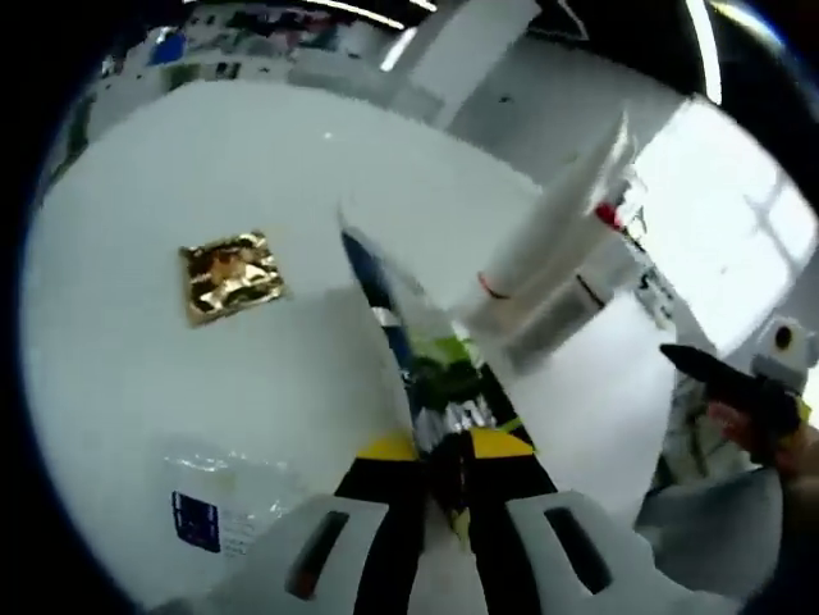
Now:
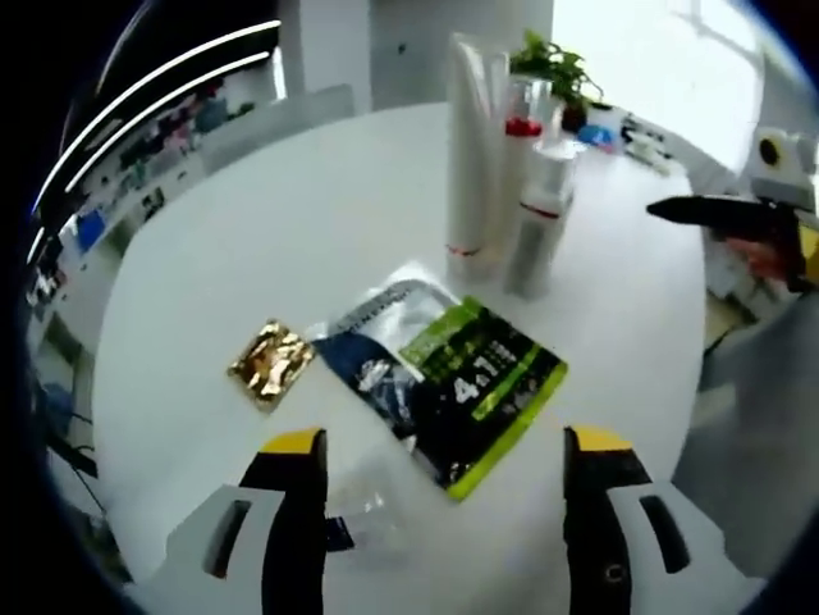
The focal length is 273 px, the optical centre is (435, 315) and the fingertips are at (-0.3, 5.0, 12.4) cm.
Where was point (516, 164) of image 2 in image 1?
[585, 243]
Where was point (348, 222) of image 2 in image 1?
[387, 203]
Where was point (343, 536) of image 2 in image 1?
[211, 532]
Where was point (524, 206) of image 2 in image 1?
[579, 281]
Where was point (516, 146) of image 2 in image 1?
[598, 230]
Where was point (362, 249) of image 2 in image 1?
[388, 233]
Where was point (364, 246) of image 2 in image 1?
[390, 232]
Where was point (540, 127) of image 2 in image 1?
[619, 227]
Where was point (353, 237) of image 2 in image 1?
[385, 218]
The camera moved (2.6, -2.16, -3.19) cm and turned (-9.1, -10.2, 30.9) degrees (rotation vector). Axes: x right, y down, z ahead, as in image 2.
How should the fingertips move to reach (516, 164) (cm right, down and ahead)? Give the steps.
Match in image 1: (585, 243)
Lens distortion: large, but it has little effect on this depth
With the camera's turn undone = (585, 243) rotated by (9.1, 10.2, -30.9) degrees = (584, 88)
Parallax in y = 88 - 164 = -76 px
Pixels from centre = 88 - 315 = -227 px
Depth = (focal length * move down - pixels from centre * move ahead) / parallax = (273 * (-2.16) - (-227) * (-3.19)) / (-76) = (-589.68 - 724.13) / (-76) = -1313.81 / (-76) = 17.3 cm
Right of the camera ~ 5.9 cm
Down from the camera ~ -11.2 cm
Offset = (right, down, depth) - fingertips = (5.9, -11.2, 17.3) - (-0.3, 5.0, 12.4) = (6.2, -16.2, 4.9) cm
If I closed now, would that point be between the fingertips? no
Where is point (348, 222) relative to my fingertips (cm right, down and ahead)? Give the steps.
Match in image 1: (387, 203)
Lens distortion: too large to triangulate
Depth ~ 29.4 cm
Right of the camera ~ -10.2 cm
Down from the camera ~ -10.9 cm
Offset = (right, down, depth) - fingertips = (-10.2, -10.9, 29.4) - (-0.3, 5.0, 12.4) = (-9.9, -15.9, 17.0) cm
If I closed now, would that point be between the fingertips? no
